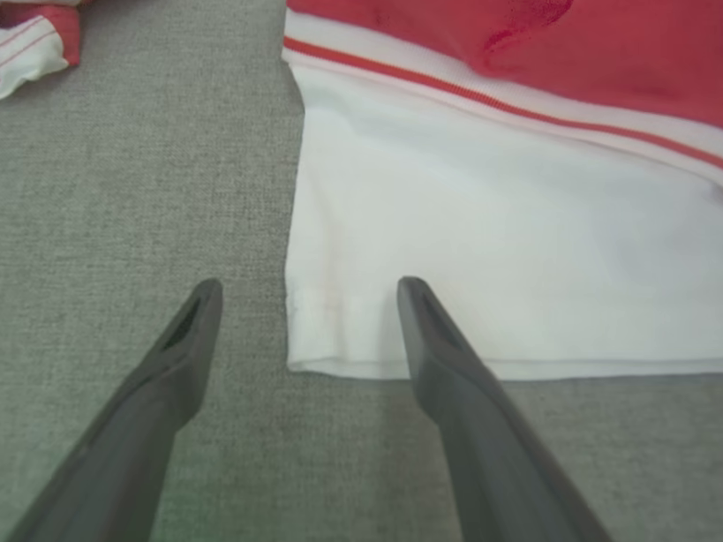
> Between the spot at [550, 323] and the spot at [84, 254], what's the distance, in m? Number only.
0.134
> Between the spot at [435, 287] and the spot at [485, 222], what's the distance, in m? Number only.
0.028
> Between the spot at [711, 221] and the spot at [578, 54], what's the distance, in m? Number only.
0.065
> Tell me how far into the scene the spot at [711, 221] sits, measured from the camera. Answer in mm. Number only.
138
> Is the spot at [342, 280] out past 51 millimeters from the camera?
Yes.
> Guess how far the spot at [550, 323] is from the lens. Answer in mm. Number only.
124
